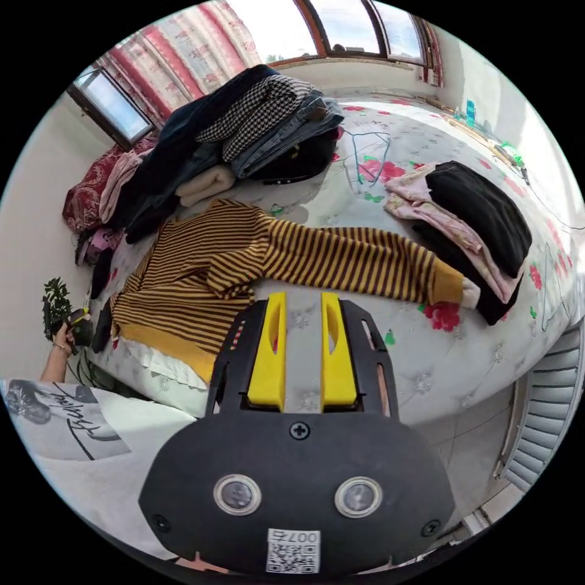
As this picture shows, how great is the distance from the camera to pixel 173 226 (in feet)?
1.77

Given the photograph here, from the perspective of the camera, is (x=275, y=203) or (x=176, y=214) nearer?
(x=275, y=203)

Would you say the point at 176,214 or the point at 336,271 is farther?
the point at 176,214

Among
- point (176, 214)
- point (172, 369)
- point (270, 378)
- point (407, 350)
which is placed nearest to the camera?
point (270, 378)

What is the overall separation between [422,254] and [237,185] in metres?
0.60

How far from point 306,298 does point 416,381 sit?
10.07 inches

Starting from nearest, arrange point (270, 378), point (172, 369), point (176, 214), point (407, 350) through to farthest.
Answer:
point (270, 378), point (407, 350), point (172, 369), point (176, 214)

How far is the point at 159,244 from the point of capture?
0.54 metres

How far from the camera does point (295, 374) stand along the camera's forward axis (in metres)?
0.28

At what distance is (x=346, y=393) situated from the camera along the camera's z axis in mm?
60

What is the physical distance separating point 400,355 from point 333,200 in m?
0.38

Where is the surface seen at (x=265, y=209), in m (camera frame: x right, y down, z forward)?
(-0.079, -0.247, 0.431)

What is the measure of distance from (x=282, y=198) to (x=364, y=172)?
0.25 metres

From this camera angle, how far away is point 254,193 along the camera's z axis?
46.8 centimetres

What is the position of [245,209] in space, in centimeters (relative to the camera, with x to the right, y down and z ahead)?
(-13.8, -25.5, 43.9)

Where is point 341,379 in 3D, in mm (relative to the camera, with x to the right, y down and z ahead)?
(20, 34, 65)

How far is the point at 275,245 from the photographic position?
1.187 ft

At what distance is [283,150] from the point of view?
352 mm

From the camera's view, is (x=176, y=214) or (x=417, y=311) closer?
(x=417, y=311)

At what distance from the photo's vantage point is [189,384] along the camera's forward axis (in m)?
0.34

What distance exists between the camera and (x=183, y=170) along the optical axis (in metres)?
0.40

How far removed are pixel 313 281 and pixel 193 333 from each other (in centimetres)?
30.6

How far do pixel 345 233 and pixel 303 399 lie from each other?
13.12 inches
